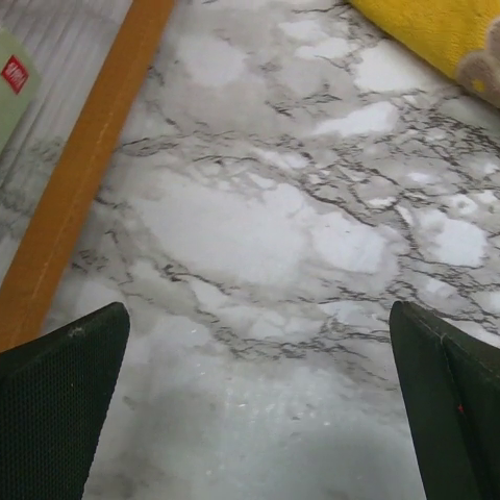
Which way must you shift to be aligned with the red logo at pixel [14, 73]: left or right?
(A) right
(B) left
(B)
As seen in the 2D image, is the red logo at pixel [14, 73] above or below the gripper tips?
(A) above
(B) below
(A)
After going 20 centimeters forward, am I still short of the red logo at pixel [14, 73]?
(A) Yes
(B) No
(B)
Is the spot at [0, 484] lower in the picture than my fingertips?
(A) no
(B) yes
(B)
